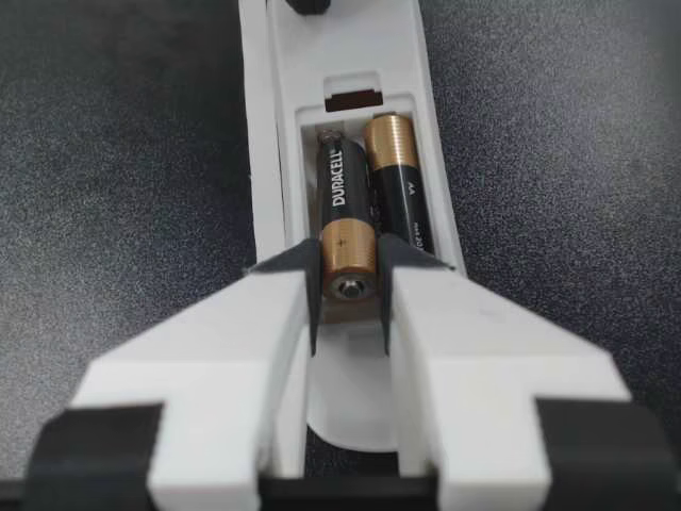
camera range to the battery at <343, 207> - 15.0 cm
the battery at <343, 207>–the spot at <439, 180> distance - 3.7 cm
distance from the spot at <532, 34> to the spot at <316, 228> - 10.3 cm
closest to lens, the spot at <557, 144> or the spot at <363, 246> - the spot at <363, 246>
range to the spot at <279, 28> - 19.6 cm
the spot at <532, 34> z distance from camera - 21.8 cm
